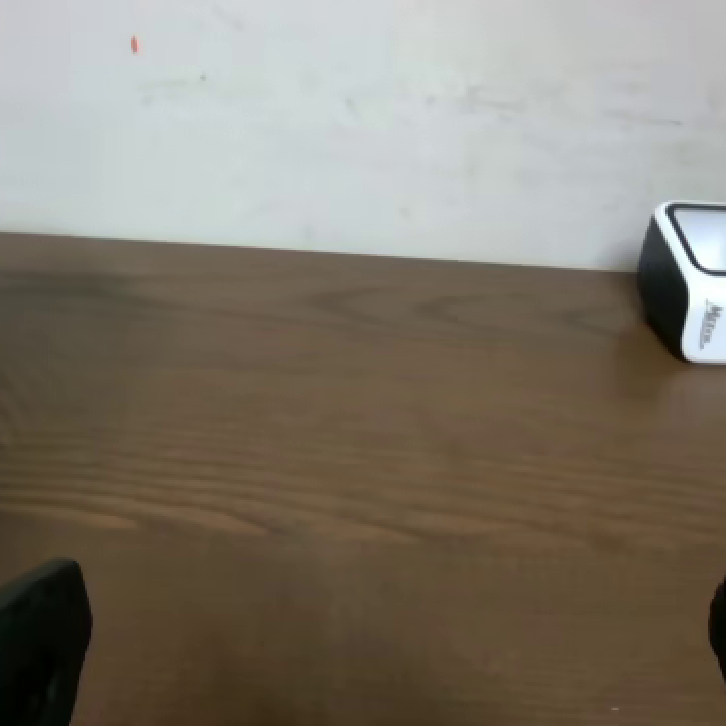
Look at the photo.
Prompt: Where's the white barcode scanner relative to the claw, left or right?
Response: Right.

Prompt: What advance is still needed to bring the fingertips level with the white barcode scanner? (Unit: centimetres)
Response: 36.6 centimeters.

